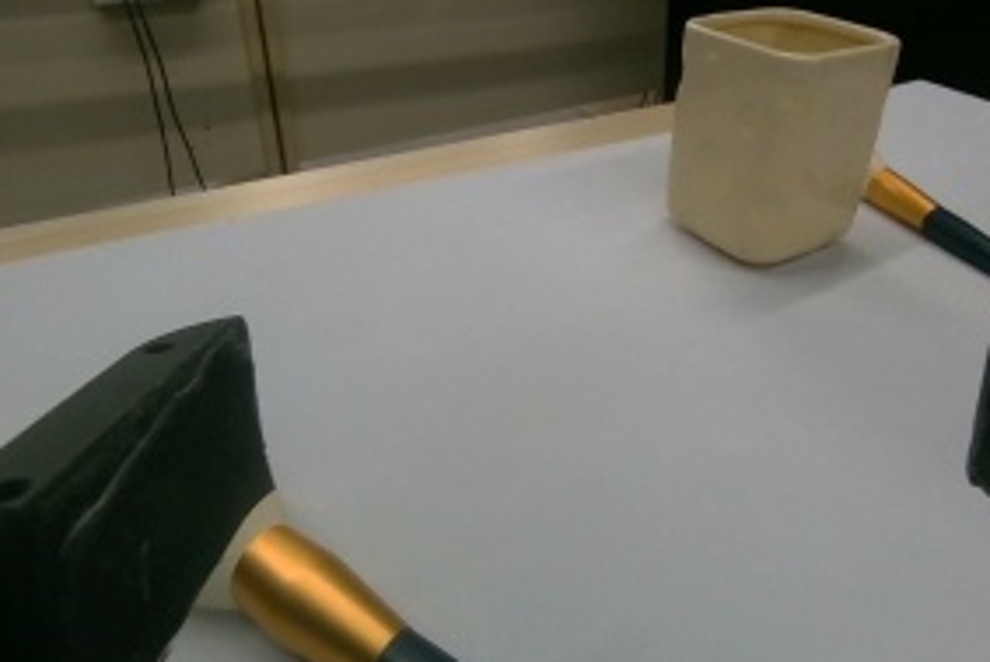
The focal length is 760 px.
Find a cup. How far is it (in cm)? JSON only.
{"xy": [788, 71], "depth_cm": 33.0}
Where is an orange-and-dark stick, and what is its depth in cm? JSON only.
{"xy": [890, 194], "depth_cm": 43.9}
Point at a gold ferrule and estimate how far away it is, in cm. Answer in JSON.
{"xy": [306, 597], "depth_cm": 19.5}
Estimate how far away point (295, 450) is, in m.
0.27
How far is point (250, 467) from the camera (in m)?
0.09
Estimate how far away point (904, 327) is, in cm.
34.7
